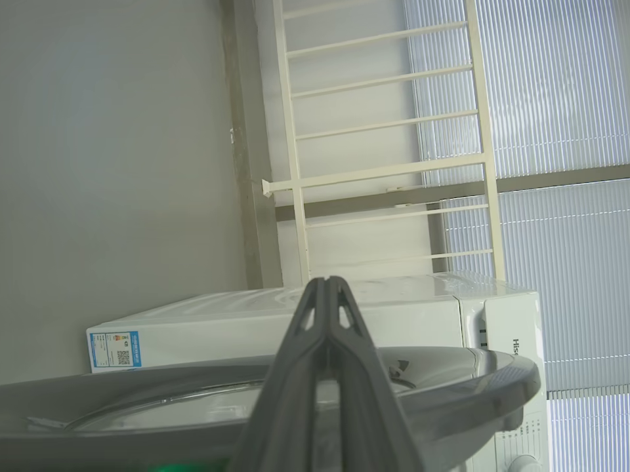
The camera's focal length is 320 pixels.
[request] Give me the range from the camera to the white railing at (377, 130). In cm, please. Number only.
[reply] 117.3
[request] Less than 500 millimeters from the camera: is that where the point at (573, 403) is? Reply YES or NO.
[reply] NO
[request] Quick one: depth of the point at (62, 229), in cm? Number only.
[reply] 59.3
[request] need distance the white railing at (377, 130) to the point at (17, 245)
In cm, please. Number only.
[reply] 103.9
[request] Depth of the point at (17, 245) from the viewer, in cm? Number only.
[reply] 51.8
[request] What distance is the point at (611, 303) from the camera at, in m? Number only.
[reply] 1.083
